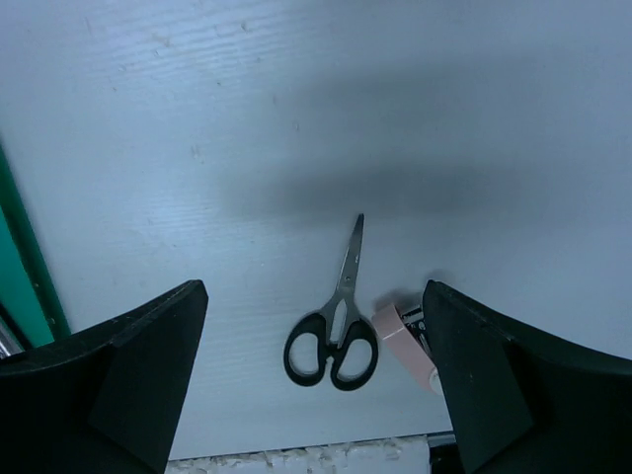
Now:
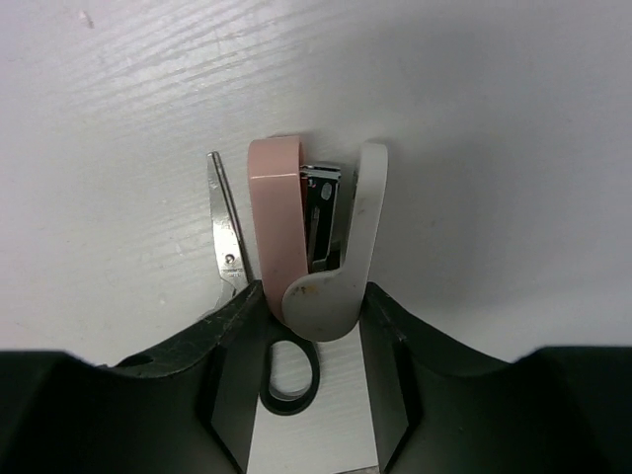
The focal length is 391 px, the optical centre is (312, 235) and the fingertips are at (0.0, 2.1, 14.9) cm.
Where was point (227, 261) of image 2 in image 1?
[345, 281]
